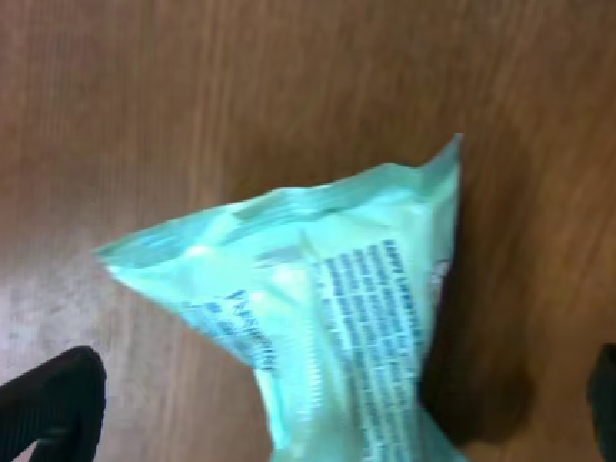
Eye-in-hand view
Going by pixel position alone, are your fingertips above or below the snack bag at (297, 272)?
below
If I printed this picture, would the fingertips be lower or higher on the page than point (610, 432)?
higher
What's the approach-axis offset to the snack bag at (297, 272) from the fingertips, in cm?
0.8 cm
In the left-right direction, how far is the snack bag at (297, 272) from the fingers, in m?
left by 0.012 m
